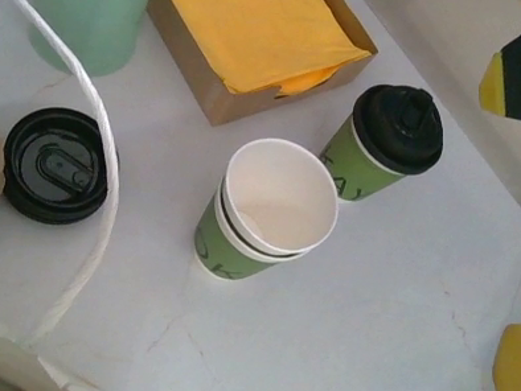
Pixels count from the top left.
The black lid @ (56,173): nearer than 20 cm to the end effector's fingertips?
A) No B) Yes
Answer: A
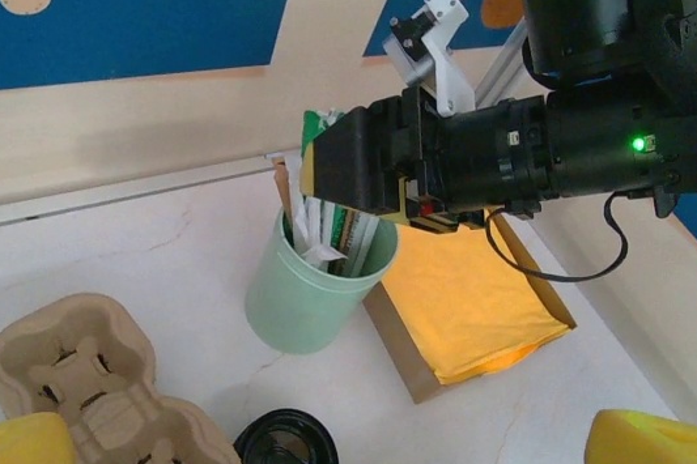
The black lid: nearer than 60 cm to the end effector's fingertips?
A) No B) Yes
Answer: B
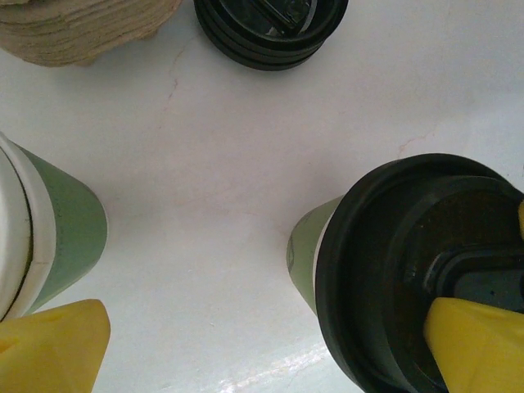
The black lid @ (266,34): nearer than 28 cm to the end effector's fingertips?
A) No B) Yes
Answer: B
